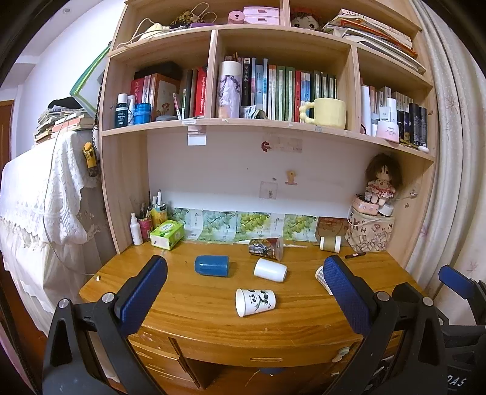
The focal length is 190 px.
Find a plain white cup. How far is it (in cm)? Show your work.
Position in the image: (267, 269)
Edge pixels: (268, 279), (273, 261)
Apparent span = sqrt((273 - 268)^2 + (279 - 261)^2) = 19 px
Physical span ≈ 5.4 cm
Distance from the camera = focal length * physical span / apparent span = 190 * 5.4 / 19 = 54.0 cm
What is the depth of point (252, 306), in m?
0.384
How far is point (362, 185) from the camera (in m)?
0.717
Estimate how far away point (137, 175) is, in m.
0.692
